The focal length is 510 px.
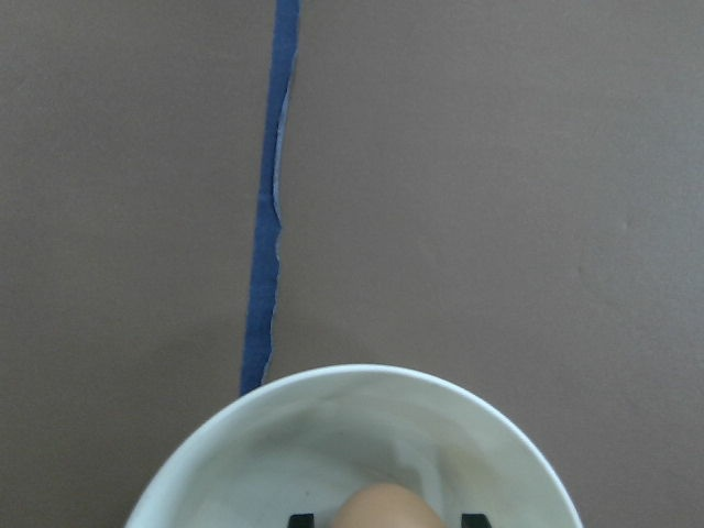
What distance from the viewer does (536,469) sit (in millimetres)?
153

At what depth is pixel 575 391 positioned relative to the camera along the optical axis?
18.8cm

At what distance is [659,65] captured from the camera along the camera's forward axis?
223 millimetres

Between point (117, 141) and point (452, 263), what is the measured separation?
13.1 centimetres

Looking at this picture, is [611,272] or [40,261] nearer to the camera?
[40,261]

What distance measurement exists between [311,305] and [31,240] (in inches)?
3.90

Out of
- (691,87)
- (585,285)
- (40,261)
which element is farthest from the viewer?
(691,87)

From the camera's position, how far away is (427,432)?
0.549 ft

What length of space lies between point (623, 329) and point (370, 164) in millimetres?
115

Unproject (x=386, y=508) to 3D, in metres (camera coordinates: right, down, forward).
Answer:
(0.011, 0.075, 0.160)

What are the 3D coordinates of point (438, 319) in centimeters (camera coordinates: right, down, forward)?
(3.1, 1.9, 18.7)

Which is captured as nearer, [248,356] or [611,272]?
[248,356]

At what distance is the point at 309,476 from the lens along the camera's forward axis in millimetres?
171

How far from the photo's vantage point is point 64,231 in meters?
0.178

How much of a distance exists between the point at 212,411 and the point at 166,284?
0.153 ft

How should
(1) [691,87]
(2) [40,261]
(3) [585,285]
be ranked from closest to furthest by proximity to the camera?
(2) [40,261]
(3) [585,285]
(1) [691,87]

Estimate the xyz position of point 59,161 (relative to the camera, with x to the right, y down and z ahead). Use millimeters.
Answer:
(-105, -38, 183)

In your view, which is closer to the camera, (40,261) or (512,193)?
(40,261)

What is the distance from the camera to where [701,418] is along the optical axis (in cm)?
19.1

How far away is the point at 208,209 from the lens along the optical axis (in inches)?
7.30

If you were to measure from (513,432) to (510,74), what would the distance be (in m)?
0.144

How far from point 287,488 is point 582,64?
20.6cm

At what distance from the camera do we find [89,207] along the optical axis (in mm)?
181
